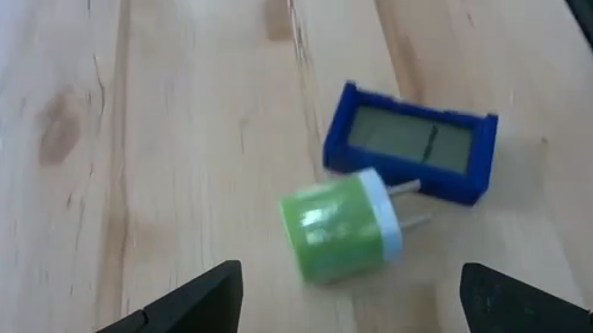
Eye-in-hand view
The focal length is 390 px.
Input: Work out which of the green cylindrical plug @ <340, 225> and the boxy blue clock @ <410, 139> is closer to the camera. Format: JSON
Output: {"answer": "green cylindrical plug"}
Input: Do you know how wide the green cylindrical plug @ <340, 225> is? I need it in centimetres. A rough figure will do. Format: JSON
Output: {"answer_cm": 3}
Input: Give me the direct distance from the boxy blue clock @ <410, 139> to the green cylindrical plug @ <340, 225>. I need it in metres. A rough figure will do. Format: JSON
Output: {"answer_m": 0.05}
